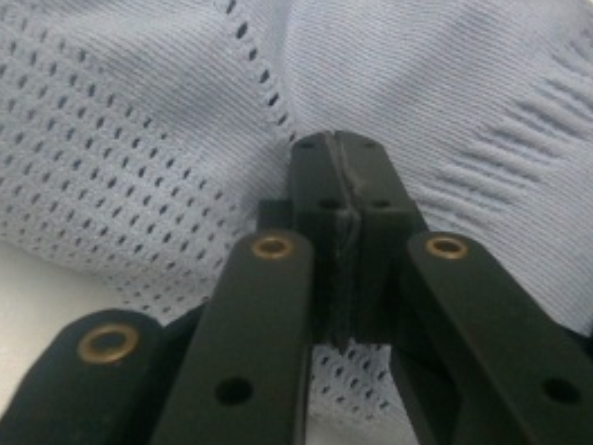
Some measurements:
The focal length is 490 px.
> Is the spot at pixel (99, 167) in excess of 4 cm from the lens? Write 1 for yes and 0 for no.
1
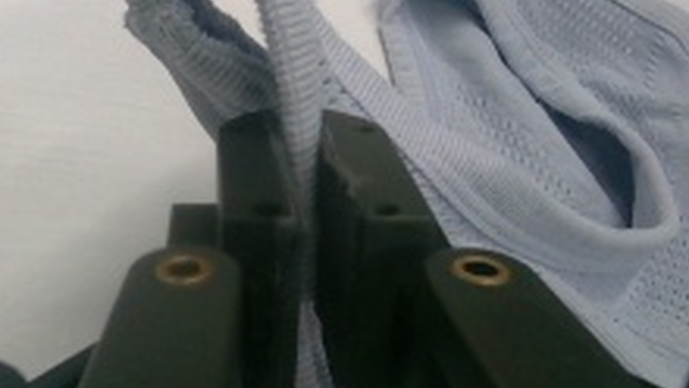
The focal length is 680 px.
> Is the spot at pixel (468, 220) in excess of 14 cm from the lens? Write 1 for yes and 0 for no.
1
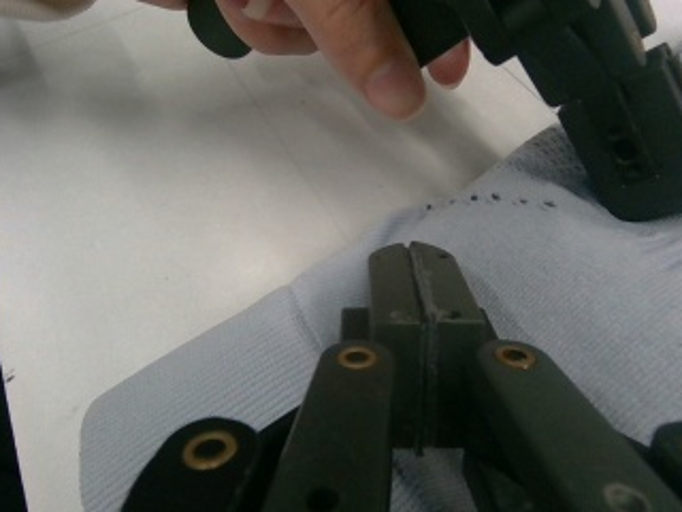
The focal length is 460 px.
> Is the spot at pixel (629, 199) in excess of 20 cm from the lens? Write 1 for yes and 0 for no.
0
